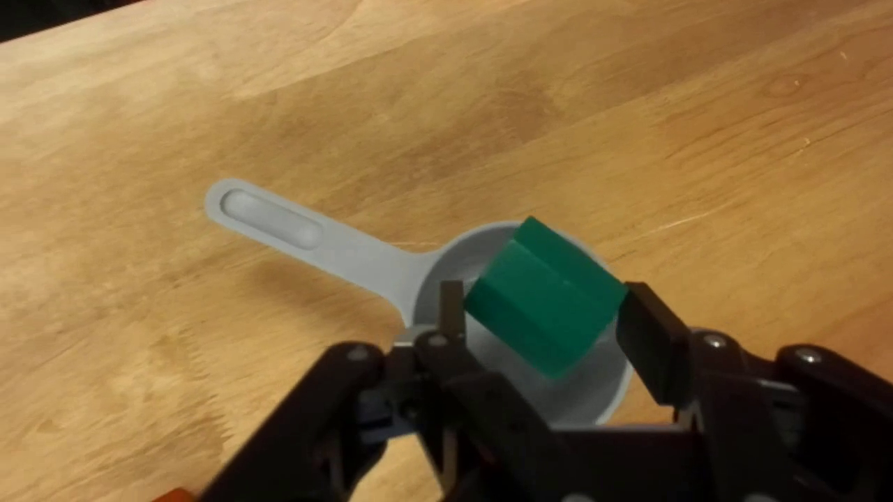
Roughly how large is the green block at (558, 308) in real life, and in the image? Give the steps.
Actual size ~ 3.9 cm
Endpoints: (495, 258), (596, 338)
Apparent size = sqrt((596 - 495)**2 + (338 - 258)**2) = 129 px
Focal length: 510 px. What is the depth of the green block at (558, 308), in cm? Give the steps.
Depth = focal length * actual size / apparent size = 510 * 3.9 / 129 = 15.4 cm
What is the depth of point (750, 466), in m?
0.076
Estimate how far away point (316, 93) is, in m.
0.262
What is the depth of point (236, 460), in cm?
8.6
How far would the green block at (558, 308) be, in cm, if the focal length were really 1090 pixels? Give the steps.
Depth = focal length * actual size / apparent size = 1090 * 3.9 / 129 = 33.0 cm
